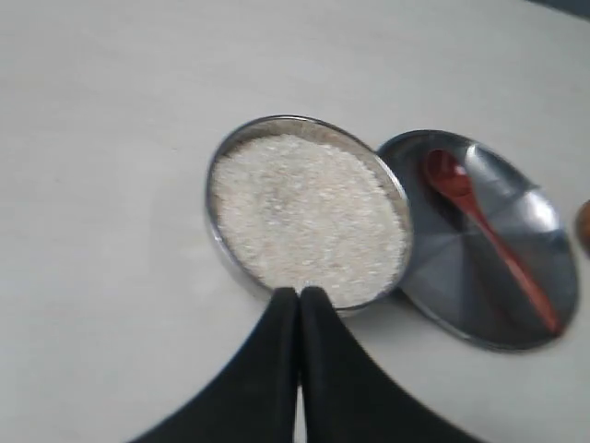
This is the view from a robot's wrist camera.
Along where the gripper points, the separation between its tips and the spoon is 252 millimeters.
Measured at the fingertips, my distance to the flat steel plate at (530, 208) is 372 millimeters.
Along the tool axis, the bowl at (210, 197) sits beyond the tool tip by 145 millimeters.
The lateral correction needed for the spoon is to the right.
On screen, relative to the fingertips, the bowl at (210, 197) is higher.
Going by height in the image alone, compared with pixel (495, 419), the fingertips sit higher.
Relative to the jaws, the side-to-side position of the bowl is 50 millimeters left.
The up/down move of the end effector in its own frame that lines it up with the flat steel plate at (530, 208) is 82 millimeters down.
